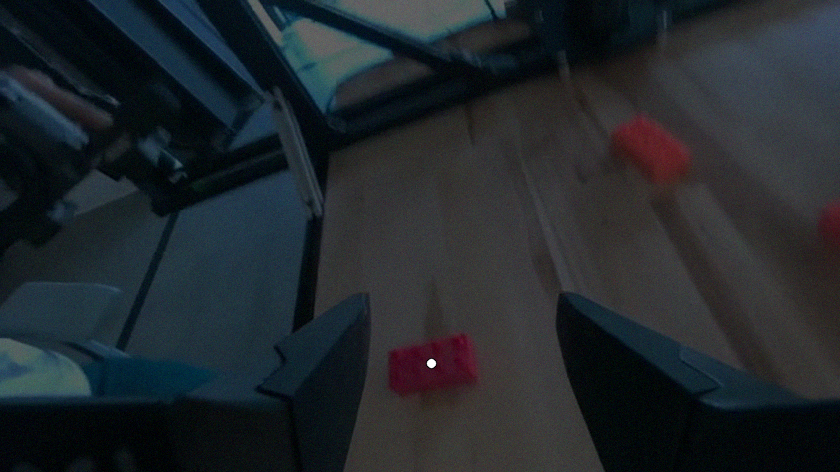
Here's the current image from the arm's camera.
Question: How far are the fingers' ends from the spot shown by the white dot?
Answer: 213 millimeters

